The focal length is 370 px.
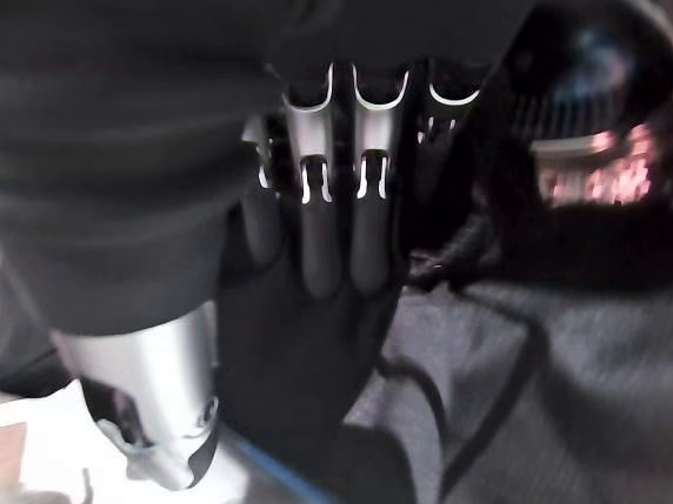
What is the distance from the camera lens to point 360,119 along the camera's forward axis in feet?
0.32

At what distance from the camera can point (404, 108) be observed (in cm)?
10.2

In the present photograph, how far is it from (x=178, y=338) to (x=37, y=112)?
43mm

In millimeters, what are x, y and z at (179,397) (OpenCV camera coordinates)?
(-33, 31, 77)

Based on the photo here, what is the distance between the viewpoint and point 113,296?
0.06m

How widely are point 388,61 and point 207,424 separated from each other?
3.38 inches

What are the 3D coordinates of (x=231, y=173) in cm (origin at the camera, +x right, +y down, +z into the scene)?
(-1.7, -1.3, 6.0)

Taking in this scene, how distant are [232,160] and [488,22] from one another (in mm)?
46

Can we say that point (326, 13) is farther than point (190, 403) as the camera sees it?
No

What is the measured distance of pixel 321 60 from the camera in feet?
0.22

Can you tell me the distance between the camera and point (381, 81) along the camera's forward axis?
0.301ft

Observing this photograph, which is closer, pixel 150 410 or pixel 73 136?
pixel 73 136

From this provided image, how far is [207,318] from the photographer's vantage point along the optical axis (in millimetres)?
75

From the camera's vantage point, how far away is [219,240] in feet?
0.22

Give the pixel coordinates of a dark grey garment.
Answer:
(559, 381)

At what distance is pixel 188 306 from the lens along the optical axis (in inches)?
2.73
